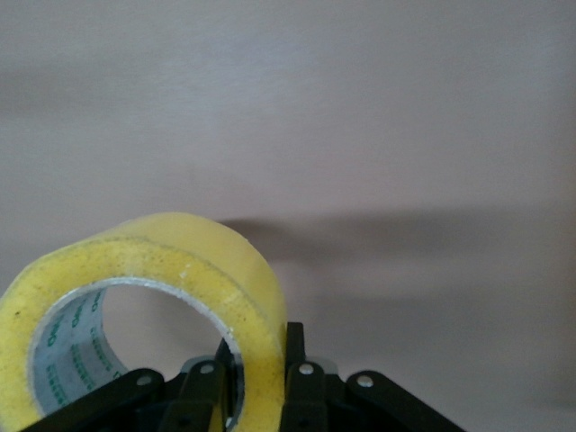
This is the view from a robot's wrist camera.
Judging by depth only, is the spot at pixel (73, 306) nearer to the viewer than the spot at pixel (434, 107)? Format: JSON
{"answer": true}

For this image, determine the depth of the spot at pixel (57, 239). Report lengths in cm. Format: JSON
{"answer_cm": 25.5}

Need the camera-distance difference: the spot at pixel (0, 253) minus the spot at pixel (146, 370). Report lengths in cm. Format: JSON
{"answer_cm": 14.5}

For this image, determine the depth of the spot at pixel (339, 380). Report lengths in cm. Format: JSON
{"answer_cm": 11.9}

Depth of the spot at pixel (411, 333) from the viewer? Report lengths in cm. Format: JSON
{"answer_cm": 24.6}

